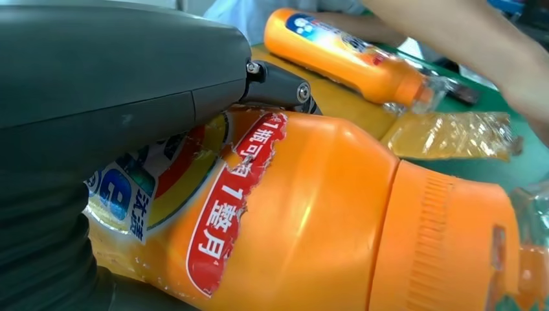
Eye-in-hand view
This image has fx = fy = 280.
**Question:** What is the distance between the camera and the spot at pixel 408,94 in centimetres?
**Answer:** 33.6 cm or so.

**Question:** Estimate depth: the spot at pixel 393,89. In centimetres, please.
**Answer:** 34.1 cm, roughly.

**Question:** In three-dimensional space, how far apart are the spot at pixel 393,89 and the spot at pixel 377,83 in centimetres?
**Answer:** ~2.1 cm

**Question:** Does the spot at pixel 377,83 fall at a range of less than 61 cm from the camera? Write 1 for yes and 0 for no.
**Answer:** 1

